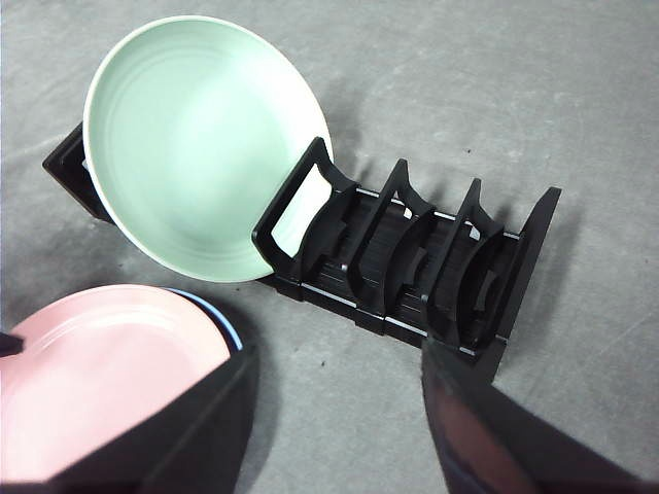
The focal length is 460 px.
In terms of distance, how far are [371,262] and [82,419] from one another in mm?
251

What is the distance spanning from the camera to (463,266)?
34.6cm

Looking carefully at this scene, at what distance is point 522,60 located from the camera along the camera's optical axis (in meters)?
0.49

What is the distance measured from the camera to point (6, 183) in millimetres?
508

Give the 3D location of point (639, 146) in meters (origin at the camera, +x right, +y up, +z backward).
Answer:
(0.266, 0.087, -0.411)

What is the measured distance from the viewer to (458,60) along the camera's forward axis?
0.50 metres

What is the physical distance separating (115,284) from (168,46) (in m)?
0.21

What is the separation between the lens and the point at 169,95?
34.7 cm

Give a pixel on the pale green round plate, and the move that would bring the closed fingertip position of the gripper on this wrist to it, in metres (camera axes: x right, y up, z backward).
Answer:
(201, 144), offset (-0.108, 0.109, -0.243)

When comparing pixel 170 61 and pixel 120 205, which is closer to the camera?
pixel 120 205

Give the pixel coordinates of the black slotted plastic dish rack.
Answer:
[412, 268]

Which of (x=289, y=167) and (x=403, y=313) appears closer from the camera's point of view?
(x=403, y=313)

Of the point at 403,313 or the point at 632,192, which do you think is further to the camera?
the point at 632,192

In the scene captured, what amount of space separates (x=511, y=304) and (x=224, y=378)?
0.22 meters

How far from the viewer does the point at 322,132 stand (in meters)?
0.40

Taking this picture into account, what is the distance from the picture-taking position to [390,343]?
0.35 metres

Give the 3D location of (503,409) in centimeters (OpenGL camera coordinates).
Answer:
(3.0, -3.0, -8.5)

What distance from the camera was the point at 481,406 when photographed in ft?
0.28

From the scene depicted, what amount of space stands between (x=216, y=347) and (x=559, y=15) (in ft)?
1.64
